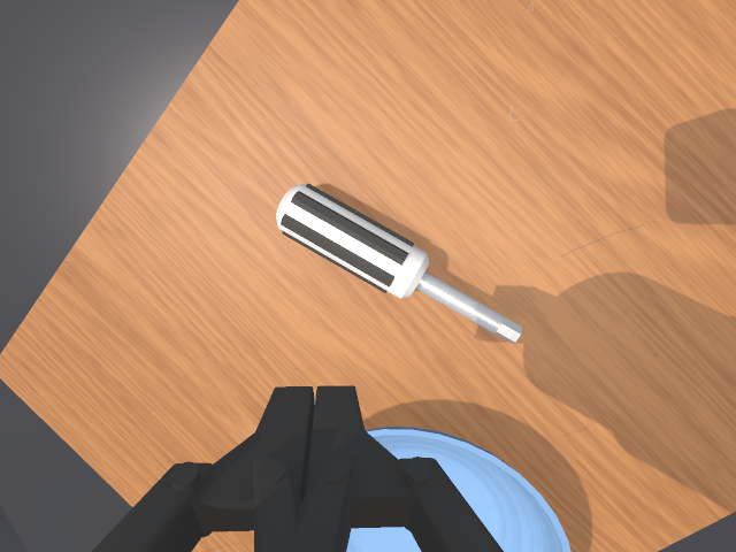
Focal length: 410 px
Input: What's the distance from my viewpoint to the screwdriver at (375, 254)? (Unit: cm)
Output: The screwdriver at (375, 254) has a depth from the camera of 17.4 cm.
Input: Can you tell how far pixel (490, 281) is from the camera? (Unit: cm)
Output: In this image, the depth of pixel (490, 281) is roughly 19.1 cm.
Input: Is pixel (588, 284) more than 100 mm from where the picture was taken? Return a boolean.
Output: true
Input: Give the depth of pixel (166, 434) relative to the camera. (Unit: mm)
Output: From the viewpoint of this photo, pixel (166, 434) is 252 mm away.
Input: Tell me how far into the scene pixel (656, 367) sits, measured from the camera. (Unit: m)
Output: Relative to the camera, pixel (656, 367) sits at a depth of 0.185 m.
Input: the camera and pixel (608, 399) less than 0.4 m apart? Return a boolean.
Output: true
